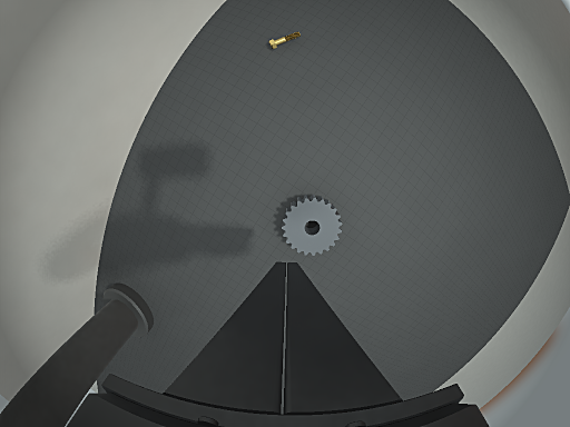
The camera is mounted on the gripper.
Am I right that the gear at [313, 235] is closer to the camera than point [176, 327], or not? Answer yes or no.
yes
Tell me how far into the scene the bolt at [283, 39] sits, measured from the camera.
167 mm
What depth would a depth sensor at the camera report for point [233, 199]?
214 mm
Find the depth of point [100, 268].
250 mm
